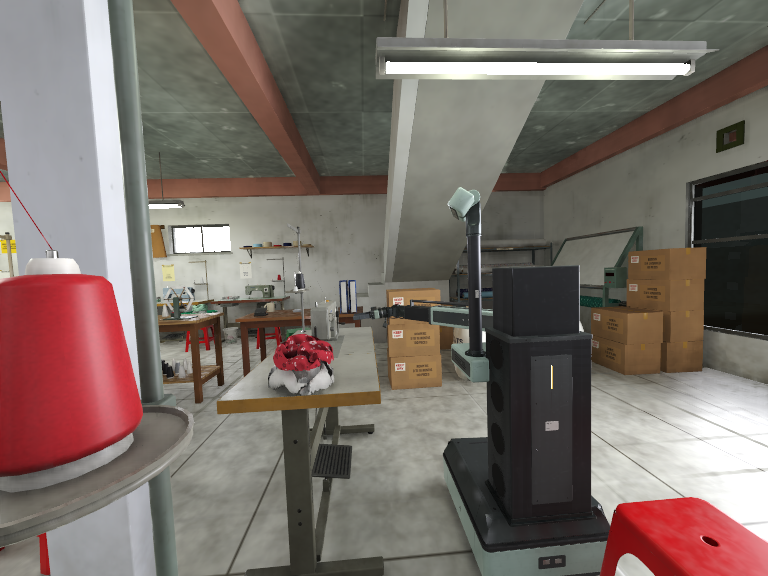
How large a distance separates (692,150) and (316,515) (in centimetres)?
486.1

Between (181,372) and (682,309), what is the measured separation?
5001 millimetres

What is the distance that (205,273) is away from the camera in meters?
5.63

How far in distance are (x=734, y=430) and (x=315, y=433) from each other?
276.6 cm

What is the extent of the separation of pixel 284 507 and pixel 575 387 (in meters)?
1.46

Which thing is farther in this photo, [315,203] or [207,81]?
[315,203]

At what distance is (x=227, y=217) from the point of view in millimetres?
5607

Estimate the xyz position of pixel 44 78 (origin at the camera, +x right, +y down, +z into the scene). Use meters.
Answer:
(-0.938, -0.579, 0.830)

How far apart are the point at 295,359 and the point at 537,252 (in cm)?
612.5

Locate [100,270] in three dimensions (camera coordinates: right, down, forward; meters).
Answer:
(-0.817, -0.050, 0.866)

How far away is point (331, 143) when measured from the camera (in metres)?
4.18

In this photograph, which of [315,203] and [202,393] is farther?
[315,203]

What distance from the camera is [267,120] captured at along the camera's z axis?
2877 mm

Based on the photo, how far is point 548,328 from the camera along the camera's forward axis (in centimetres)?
103.5

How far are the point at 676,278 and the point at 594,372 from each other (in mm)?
1240

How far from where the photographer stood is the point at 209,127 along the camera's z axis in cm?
361.2

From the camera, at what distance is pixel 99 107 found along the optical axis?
866 millimetres

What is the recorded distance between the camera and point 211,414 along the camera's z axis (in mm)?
2553

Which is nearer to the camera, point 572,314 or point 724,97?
point 572,314

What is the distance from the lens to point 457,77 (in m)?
1.19

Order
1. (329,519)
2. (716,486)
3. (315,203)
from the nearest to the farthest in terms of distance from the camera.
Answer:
1. (329,519)
2. (716,486)
3. (315,203)

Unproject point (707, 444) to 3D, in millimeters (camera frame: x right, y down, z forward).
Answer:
(2028, 981, 1884)

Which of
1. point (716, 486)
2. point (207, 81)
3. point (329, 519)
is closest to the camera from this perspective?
point (329, 519)
